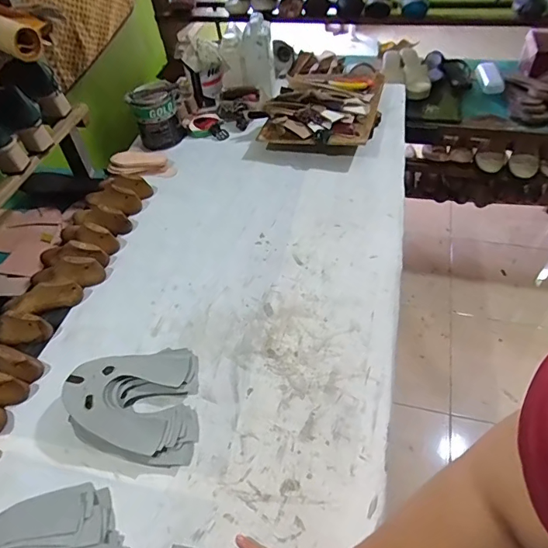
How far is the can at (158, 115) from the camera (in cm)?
111.4
